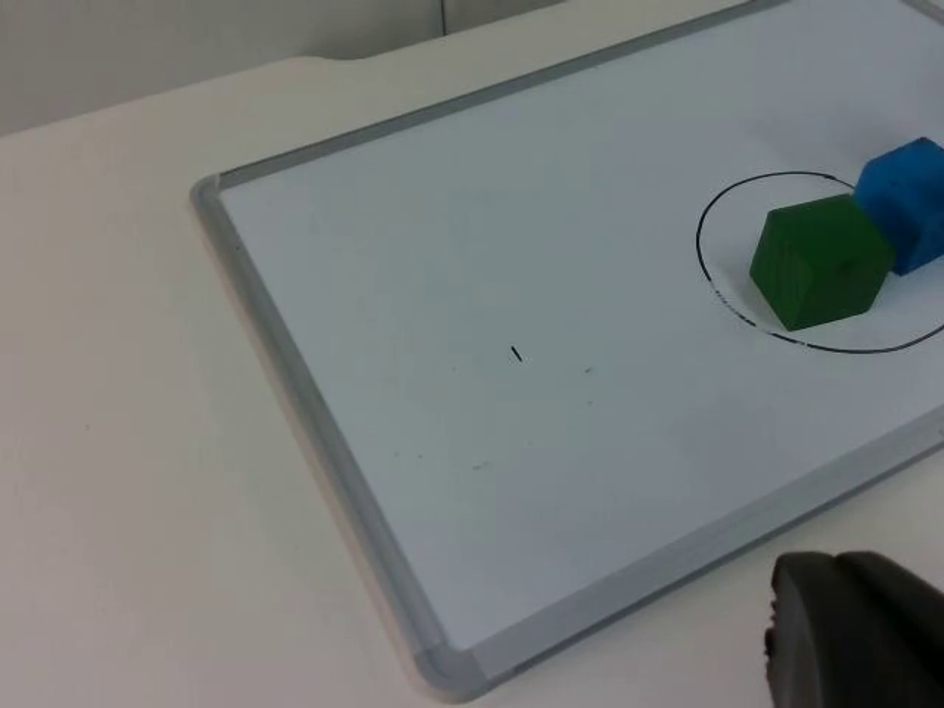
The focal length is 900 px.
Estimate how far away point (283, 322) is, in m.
0.53
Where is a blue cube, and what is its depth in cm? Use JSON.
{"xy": [900, 192], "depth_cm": 50.5}
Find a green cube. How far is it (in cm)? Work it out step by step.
Pixel: (820, 266)
Edge pixels: (753, 278), (889, 245)
Size in the image = √((889 − 753)² + (278 − 245)²) = 140 px
True size ≈ 7.4 cm
Distance = focal length × true size ÷ size in the image = 900 × 7.4 ÷ 140 = 47.6 cm
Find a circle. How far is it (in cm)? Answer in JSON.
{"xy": [903, 317], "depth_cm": 51.5}
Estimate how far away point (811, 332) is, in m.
0.51
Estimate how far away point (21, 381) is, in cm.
50.8
